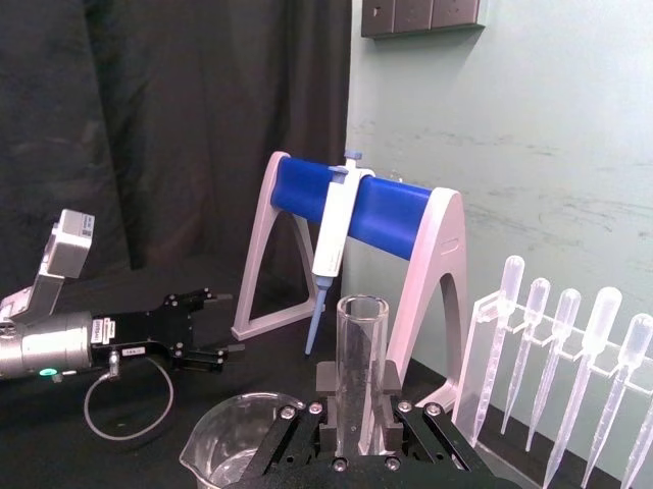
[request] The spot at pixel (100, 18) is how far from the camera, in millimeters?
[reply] ~651 mm
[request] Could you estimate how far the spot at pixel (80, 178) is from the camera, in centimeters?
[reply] ~71.0 cm
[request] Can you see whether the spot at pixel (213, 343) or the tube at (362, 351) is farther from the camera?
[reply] the spot at pixel (213, 343)
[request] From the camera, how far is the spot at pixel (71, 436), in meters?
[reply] ~0.430 m
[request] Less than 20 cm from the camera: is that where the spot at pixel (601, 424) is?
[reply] nope
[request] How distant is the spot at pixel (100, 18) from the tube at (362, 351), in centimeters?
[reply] ~76.0 cm
